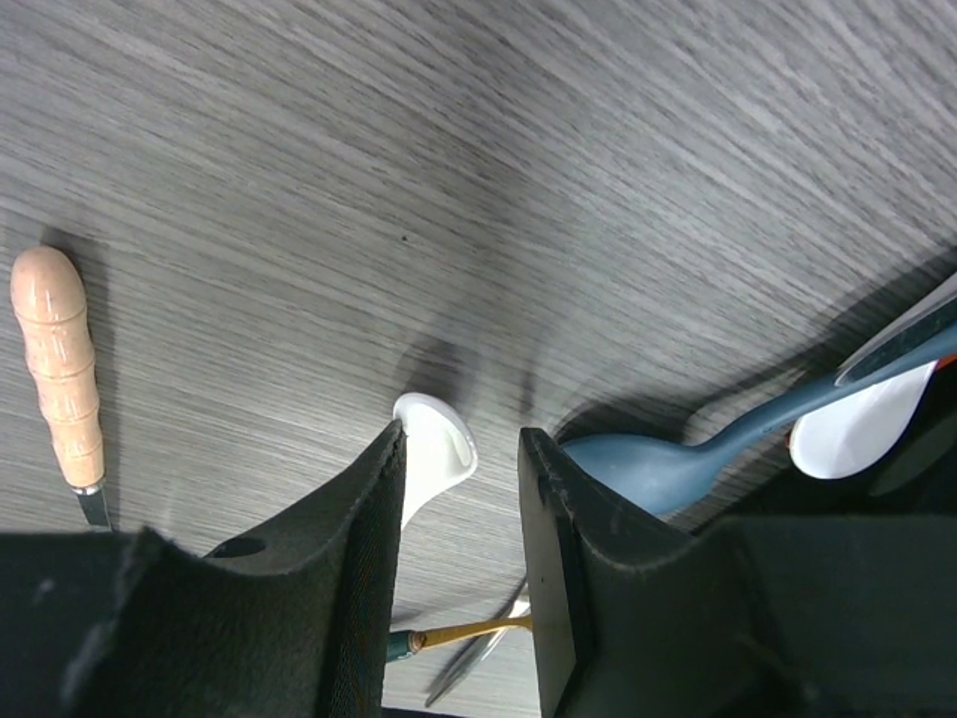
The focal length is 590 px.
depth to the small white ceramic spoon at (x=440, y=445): 0.15 m
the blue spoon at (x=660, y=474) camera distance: 0.15 m
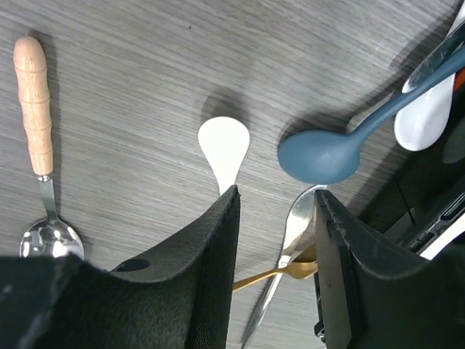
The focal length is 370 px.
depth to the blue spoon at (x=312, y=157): 0.19 m
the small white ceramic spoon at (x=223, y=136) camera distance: 0.18 m
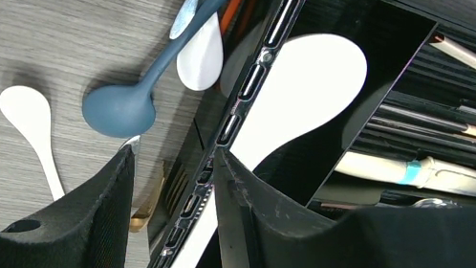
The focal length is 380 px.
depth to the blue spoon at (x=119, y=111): 0.21 m
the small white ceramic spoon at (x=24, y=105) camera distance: 0.20 m
